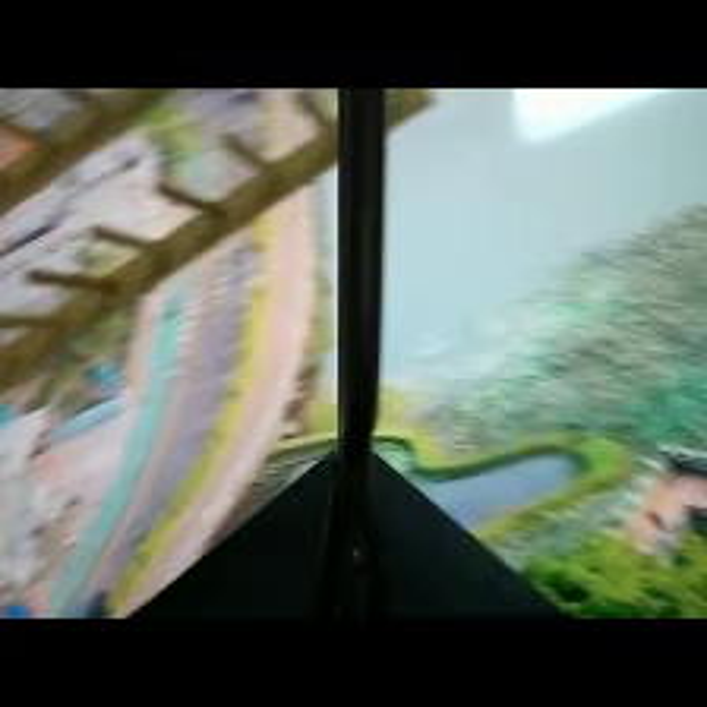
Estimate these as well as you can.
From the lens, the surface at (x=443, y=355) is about 424 millimeters away.
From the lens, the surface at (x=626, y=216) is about 400 millimeters away.
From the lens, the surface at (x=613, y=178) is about 403 millimeters away.
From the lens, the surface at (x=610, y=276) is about 404 millimeters away.
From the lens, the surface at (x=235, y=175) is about 452 millimeters away.
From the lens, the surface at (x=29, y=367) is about 487 millimeters away.
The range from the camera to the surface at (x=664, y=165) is 394 millimeters.
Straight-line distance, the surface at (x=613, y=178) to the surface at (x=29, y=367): 368 millimeters.
